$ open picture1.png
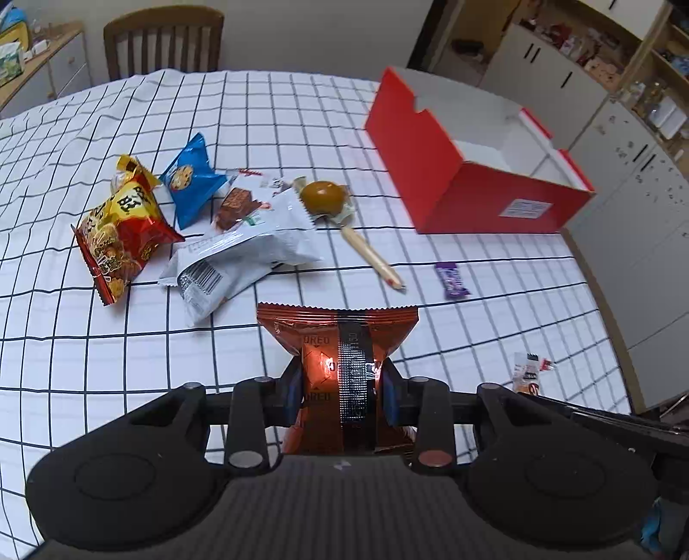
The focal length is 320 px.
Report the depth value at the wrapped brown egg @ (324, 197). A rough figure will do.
Somewhere near 303 mm.

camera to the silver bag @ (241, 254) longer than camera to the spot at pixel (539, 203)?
nope

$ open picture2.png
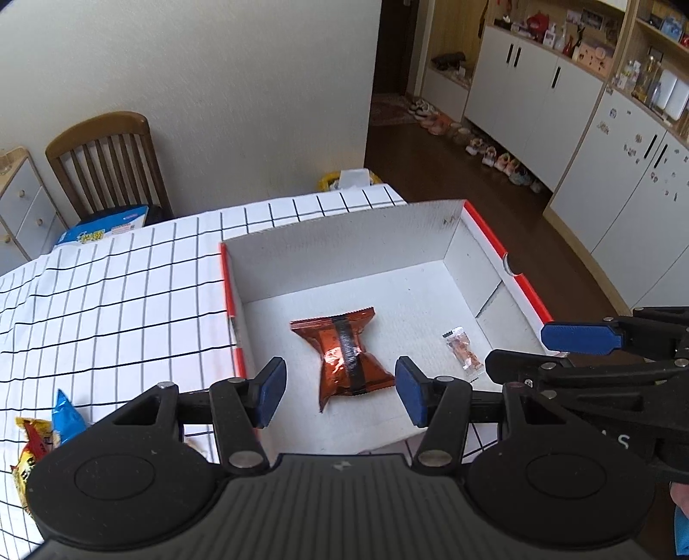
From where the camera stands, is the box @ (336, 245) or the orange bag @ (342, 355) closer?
Closer: the orange bag

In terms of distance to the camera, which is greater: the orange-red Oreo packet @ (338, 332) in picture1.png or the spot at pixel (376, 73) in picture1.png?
The farther one is the spot at pixel (376, 73) in picture1.png.

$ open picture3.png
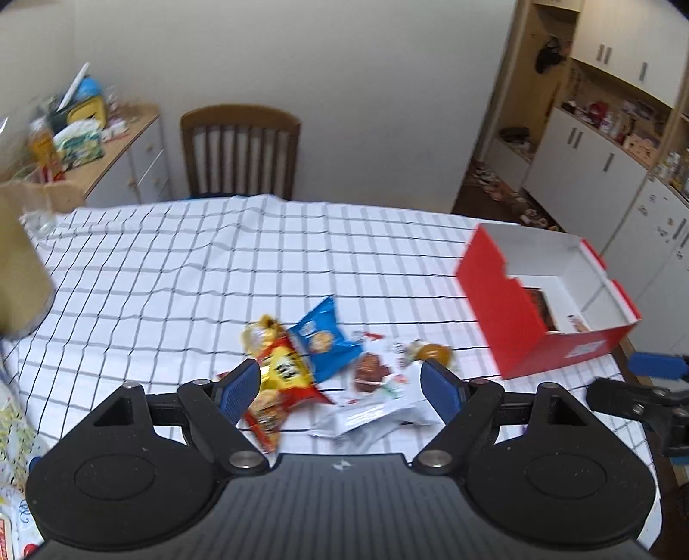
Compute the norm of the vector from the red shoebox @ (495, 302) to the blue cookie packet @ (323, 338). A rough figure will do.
About 242 mm apart.

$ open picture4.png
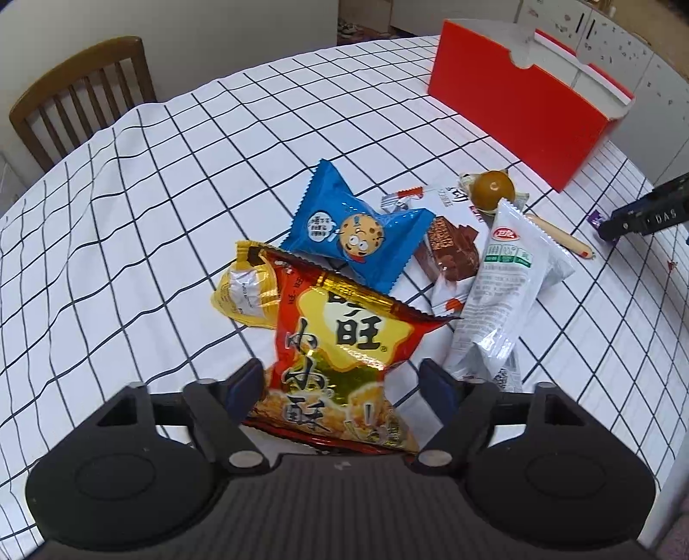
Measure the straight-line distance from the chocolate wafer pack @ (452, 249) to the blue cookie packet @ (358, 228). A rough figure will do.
About 65 mm.

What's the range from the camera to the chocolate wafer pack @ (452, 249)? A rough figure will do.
Its depth is about 200 mm.

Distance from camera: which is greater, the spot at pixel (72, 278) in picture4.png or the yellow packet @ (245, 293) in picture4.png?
It would be the spot at pixel (72, 278) in picture4.png.

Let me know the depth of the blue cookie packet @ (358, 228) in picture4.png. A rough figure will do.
Depth: 184 mm.

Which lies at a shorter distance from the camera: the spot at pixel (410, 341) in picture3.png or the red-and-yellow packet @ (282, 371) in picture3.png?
The red-and-yellow packet @ (282, 371) in picture3.png, it seems.

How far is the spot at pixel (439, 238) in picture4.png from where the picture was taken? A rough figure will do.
The spot at pixel (439, 238) in picture4.png sits about 204 mm away.

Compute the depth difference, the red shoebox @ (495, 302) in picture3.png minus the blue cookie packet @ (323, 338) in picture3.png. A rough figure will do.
Roughly 61 mm farther from the camera.

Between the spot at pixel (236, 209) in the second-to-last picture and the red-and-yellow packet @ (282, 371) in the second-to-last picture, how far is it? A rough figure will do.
Estimated: 357 mm.

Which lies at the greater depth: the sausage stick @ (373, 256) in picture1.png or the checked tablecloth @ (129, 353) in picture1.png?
Farther: the sausage stick

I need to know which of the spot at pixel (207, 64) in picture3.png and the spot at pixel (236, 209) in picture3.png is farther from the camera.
The spot at pixel (207, 64) in picture3.png is farther.

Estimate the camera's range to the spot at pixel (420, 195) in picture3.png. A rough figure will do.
About 1408 mm from the camera.

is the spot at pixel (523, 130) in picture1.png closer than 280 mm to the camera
nope

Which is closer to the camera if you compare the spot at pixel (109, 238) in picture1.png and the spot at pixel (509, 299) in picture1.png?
The spot at pixel (109, 238) in picture1.png, by the look of it.

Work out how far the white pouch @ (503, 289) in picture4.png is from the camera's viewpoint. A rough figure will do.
Maybe 168 mm.

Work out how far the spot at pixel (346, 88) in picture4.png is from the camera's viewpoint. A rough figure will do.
Estimated at 337 mm.

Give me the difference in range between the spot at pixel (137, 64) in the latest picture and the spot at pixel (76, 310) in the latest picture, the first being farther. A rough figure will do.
The gap is 369 mm.

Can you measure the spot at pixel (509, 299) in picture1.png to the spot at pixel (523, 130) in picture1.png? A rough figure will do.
I'd say 332 mm.

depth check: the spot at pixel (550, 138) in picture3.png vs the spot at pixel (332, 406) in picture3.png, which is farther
The spot at pixel (550, 138) in picture3.png, I'd say.

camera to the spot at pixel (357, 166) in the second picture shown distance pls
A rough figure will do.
I'd estimate 1312 mm.

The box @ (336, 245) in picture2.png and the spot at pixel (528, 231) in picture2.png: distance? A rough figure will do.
Approximately 1699 mm.

